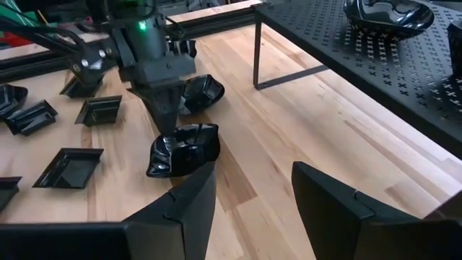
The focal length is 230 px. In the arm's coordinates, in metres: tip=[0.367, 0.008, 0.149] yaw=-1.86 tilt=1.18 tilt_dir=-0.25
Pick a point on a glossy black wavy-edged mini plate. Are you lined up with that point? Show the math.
Glossy black wavy-edged mini plate: at (400, 19)
Spot straight below the gripper: below the image
Error right in the image ≈ 0.163 m
Error up in the image ≈ 0.189 m
Image right, in the arm's axes = (cos(yaw), sin(yaw)) = (cos(-1.86), sin(-1.86)) = (-0.285, -0.958)
Image up, in the arm's axes = (-sin(yaw), cos(yaw)) = (0.958, -0.285)
Move = error right × image right + error up × image up = 0.163 × (-0.285, -0.958) + 0.189 × (0.958, -0.285) = (0.135, -0.210) m
Target = tip + move = (0.367, 0.008) + (0.135, -0.210) = (0.502, -0.202) m
Distance to move = √(0.135² + (-0.210)²) = 0.250 m
Lined up (within 0.02 m)? 0.250 ≥ 0.02, so no
